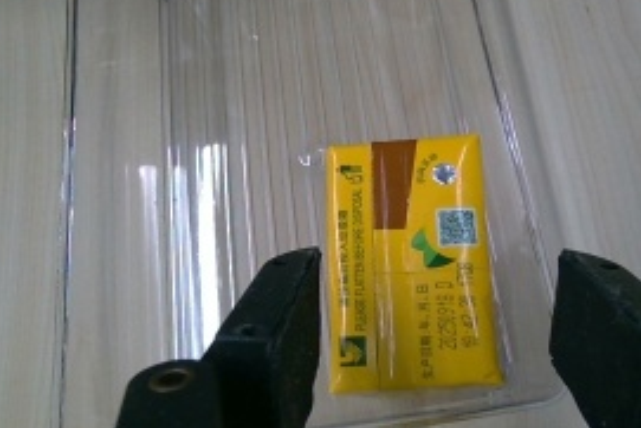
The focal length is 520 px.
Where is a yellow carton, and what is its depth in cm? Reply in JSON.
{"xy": [410, 277], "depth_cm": 12.2}
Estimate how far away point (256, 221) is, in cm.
25.0
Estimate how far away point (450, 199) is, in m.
0.127
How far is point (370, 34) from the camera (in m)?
0.278
